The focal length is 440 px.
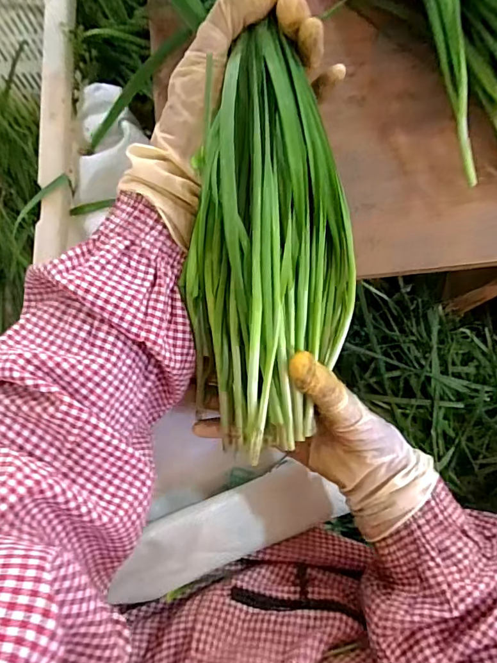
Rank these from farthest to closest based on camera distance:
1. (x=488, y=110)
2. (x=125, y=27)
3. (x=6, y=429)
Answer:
(x=125, y=27), (x=488, y=110), (x=6, y=429)

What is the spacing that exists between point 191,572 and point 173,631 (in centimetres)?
3.6

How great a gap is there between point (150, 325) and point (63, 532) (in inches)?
4.41

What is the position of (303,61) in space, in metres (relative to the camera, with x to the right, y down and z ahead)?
(0.032, -0.155, 0.251)

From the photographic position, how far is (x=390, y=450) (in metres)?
0.274

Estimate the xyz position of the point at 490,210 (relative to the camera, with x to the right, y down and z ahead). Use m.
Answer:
(0.166, -0.083, 0.299)

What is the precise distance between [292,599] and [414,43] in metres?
0.411

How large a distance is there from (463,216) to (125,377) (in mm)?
246

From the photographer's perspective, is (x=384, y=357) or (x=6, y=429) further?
(x=384, y=357)

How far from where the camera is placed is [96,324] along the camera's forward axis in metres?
0.233

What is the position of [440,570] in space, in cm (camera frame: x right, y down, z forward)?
(11.2, 13.9, 25.4)

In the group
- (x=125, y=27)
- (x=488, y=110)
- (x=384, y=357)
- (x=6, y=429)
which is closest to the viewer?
(x=6, y=429)

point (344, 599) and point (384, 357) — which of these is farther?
point (384, 357)

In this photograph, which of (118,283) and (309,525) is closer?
(118,283)

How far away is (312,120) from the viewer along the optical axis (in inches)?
9.64

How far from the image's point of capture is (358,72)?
317mm

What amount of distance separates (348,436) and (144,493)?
4.85 inches

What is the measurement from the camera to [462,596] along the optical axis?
0.241m

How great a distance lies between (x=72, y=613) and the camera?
0.579ft

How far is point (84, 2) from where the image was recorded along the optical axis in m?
0.440

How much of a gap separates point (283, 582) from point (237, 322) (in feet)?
0.682

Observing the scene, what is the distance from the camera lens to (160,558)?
0.308 m

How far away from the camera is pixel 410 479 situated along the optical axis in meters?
0.272
